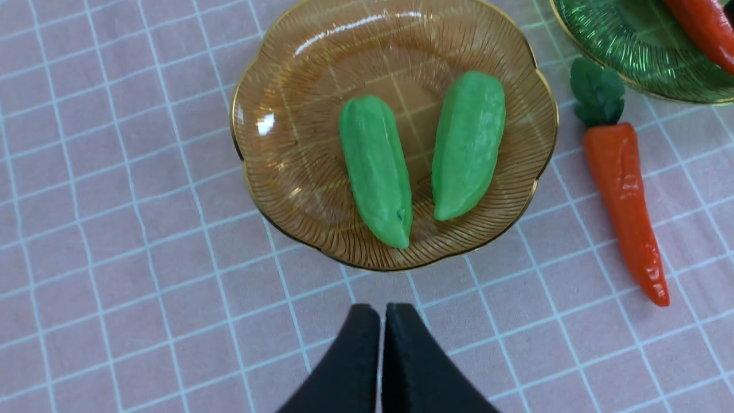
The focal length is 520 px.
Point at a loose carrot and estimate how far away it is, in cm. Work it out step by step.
Location: (623, 195)
Edges: (592, 62), (645, 293)
Span in pixels = sqrt((645 - 592)**2 + (293 - 62)**2) = 237 px
Real span ~ 18.0 cm
Distance from the camera = focal length * real span / span in pixels = 520 * 18.0 / 237 = 39.5 cm
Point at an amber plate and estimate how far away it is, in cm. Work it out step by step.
Location: (258, 171)
Edges: (233, 135), (556, 135)
Span in pixels = 556 - 233 = 323 px
Real span ~ 24.5 cm
Distance from the camera = focal length * real span / span in pixels = 520 * 24.5 / 323 = 39.4 cm
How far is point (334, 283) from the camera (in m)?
0.404
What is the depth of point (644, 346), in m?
0.382
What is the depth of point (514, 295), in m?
0.394
